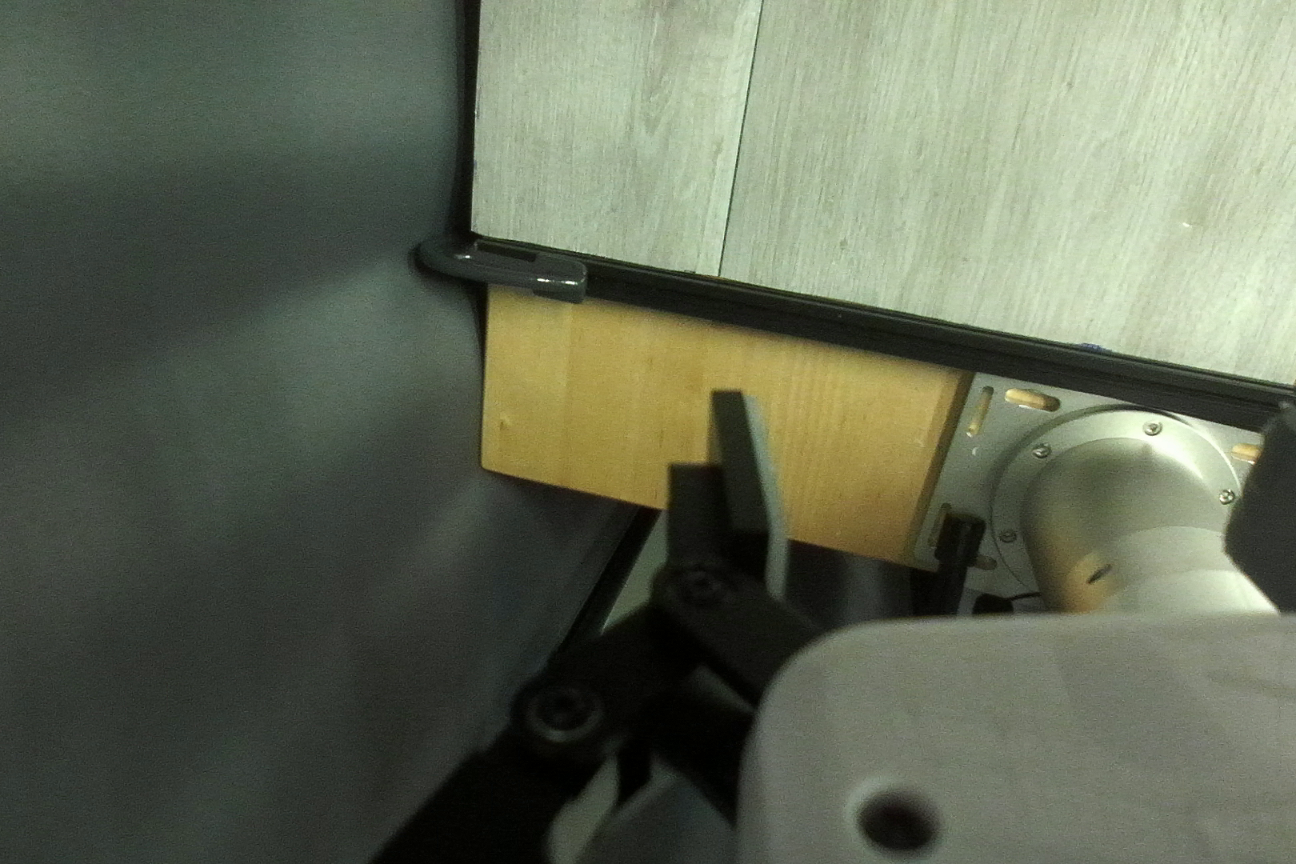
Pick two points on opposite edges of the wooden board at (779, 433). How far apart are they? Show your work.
Real size: about 28.9 cm
Opposite edges: (487, 370), (937, 468)
Apparent size = sqrt((937 - 487)^2 + (468 - 370)^2) = 461 px
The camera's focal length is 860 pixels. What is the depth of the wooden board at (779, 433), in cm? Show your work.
Depth = focal length * real size / apparent size = 860 * 28.9 / 461 = 53.9 cm
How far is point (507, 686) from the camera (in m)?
0.679
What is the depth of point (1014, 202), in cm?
45.1
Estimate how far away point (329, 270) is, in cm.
42.9
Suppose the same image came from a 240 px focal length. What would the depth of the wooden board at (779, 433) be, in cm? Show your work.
Depth = focal length * real size / apparent size = 240 * 28.9 / 461 = 15.0 cm
